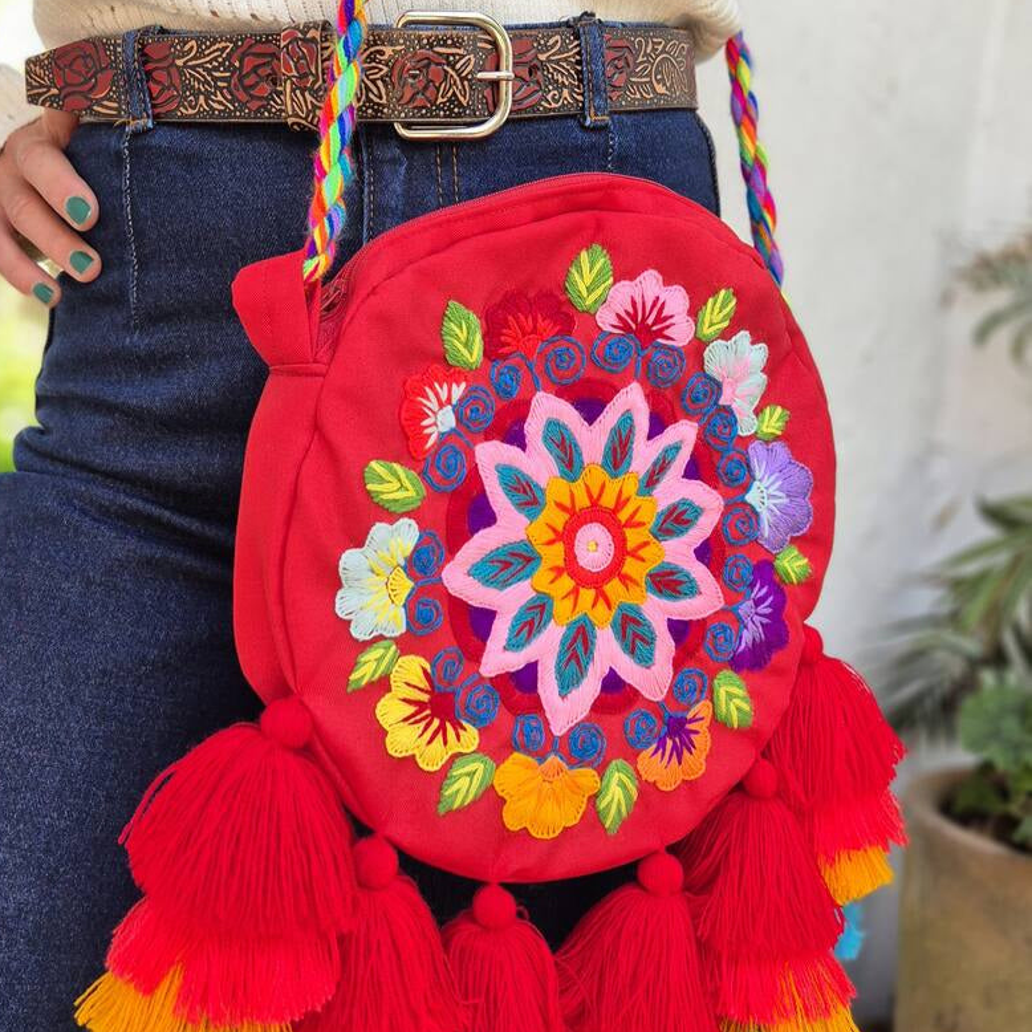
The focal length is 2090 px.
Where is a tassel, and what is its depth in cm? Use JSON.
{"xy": [222, 933], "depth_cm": 75.4}
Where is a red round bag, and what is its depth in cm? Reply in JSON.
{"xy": [535, 521], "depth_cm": 80.5}
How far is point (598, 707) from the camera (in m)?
0.819
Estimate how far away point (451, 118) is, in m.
0.816
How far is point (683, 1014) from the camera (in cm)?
81.5
